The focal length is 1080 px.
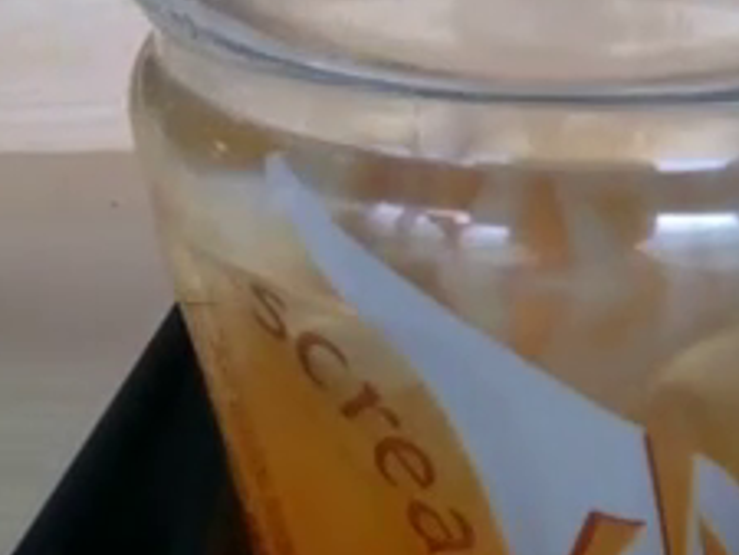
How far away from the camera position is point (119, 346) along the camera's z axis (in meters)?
0.356

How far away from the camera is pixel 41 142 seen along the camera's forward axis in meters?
0.464

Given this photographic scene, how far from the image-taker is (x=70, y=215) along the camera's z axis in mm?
420

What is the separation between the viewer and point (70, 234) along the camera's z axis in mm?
409

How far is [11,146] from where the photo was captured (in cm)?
46.8

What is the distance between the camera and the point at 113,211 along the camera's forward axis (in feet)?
1.372
